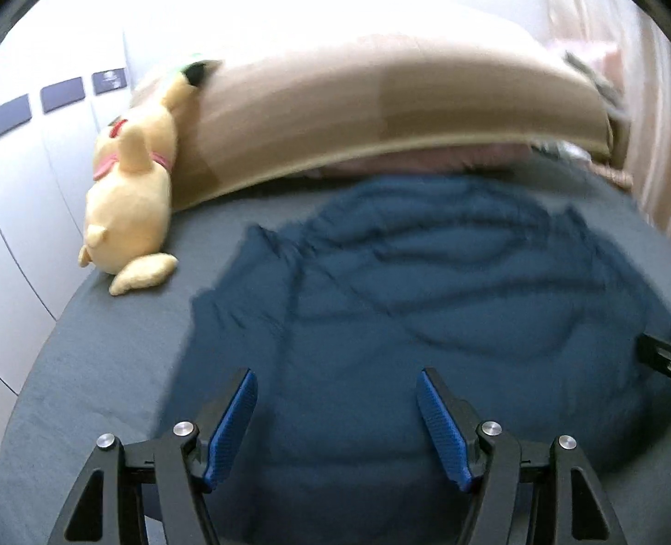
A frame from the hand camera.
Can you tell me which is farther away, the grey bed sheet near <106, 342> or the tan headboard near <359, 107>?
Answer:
The tan headboard.
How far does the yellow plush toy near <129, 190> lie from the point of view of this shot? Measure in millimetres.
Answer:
About 308 mm.
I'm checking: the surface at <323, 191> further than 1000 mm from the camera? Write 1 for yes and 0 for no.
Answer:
0
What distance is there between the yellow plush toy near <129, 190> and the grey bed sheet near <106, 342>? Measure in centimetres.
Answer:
About 20.7 cm.
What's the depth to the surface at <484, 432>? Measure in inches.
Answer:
About 2.7 in.
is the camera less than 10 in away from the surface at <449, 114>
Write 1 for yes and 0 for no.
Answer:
0
